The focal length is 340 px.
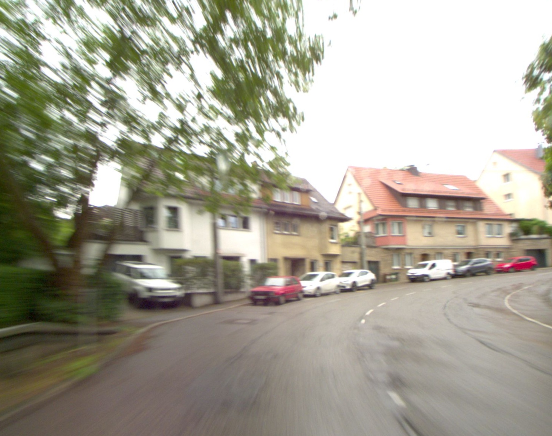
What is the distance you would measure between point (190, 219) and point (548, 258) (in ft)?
130

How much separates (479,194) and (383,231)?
13.7 metres

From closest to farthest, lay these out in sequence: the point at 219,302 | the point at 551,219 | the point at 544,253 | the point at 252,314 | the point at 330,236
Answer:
the point at 252,314
the point at 219,302
the point at 330,236
the point at 544,253
the point at 551,219

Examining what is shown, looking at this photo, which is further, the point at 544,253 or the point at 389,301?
the point at 544,253

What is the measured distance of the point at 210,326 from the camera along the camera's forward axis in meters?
10.5

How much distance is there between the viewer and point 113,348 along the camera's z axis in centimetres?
669

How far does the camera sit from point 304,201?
28.3 meters

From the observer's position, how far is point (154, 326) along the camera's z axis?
1055 cm

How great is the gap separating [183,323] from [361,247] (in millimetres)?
23876

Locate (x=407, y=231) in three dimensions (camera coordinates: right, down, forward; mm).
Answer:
(12564, 1509, 35298)

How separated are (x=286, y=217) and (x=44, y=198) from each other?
16.0 meters

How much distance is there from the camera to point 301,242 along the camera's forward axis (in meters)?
27.3

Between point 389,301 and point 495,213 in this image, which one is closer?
point 389,301

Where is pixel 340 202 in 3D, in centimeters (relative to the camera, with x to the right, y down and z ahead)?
(722, -163, 4159)

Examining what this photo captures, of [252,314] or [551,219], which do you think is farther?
[551,219]

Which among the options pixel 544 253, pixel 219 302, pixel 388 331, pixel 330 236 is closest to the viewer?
pixel 388 331

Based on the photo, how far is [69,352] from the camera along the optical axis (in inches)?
256

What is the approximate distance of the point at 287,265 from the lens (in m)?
25.7

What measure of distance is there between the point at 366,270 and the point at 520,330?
75.1 ft

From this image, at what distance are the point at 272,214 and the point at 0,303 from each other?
19.1 meters

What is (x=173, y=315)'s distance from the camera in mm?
13020

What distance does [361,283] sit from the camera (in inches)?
987

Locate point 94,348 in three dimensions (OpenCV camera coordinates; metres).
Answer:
(-3.85, 2.72, 6.55)
